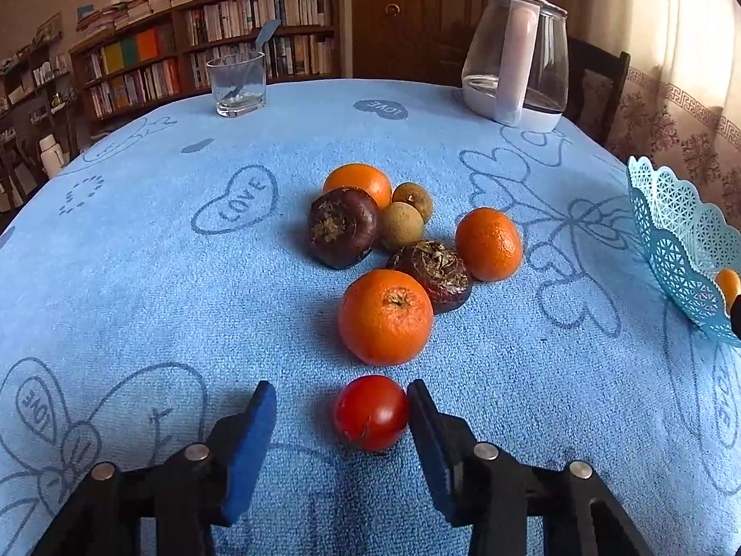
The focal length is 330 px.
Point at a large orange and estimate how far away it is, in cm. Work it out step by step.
Location: (385, 310)
Edges: (385, 269), (385, 365)
Span in the image = 365 - 269 = 96 px
Physical span ≈ 3.7 cm
Depth = focal length · physical span / span in the image = 330 · 3.7 / 96 = 12.7 cm
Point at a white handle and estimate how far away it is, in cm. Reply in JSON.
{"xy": [513, 79], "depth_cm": 26.2}
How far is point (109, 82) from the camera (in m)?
1.299
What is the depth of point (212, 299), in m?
0.164
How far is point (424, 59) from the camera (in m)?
1.363
